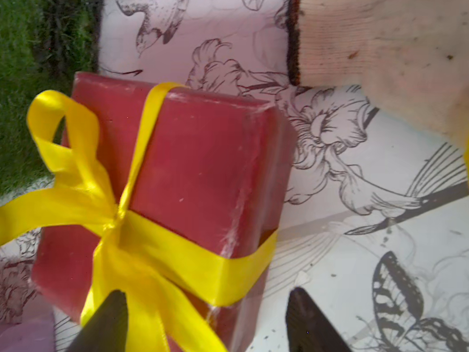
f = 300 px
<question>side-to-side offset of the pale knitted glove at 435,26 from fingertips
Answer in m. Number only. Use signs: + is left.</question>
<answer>-0.120</answer>
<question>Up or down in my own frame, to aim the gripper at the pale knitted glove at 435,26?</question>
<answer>up</answer>
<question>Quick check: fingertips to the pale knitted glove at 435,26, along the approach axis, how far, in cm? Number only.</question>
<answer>10.5</answer>
